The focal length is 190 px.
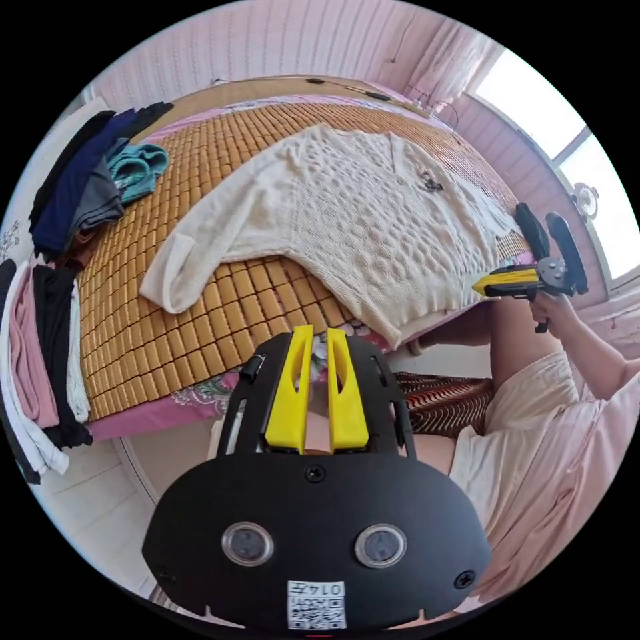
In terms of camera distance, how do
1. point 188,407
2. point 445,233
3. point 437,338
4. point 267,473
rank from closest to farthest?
1. point 267,473
2. point 188,407
3. point 445,233
4. point 437,338

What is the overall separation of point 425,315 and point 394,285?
0.293 ft

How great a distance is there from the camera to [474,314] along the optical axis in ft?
1.861

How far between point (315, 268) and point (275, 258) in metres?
0.071

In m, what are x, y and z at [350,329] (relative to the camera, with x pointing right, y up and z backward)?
(0.045, -0.004, -0.294)

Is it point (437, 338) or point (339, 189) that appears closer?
point (339, 189)

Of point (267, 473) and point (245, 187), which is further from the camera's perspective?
point (245, 187)

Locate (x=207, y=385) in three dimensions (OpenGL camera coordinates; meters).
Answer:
(-0.175, -0.089, -0.247)

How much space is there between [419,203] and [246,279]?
41.9 cm

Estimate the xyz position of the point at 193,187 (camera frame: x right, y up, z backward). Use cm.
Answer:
(-28.9, 31.2, -29.3)

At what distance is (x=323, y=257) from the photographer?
0.288 metres

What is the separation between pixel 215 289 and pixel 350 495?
303mm

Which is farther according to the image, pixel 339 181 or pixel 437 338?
pixel 437 338

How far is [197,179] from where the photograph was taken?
0.298 meters

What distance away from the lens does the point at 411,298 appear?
12.04 inches

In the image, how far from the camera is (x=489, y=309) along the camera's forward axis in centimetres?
50.1

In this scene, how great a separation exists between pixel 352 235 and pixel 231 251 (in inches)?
8.15

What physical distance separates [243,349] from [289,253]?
162 millimetres

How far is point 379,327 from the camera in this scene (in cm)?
29.2

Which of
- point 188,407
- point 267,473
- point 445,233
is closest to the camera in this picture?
point 267,473

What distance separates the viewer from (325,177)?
328 mm

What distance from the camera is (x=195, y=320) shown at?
252mm

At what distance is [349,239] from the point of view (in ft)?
0.998
